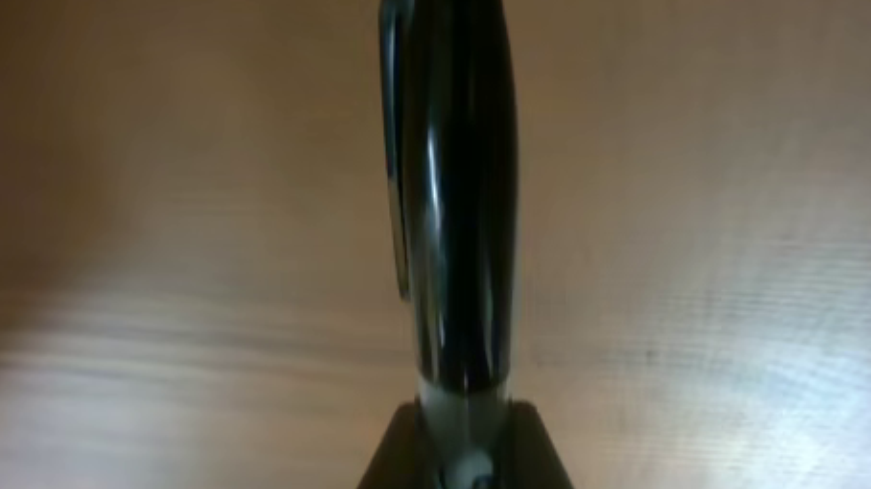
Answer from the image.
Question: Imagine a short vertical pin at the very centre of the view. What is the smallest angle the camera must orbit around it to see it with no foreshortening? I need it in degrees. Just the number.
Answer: 67

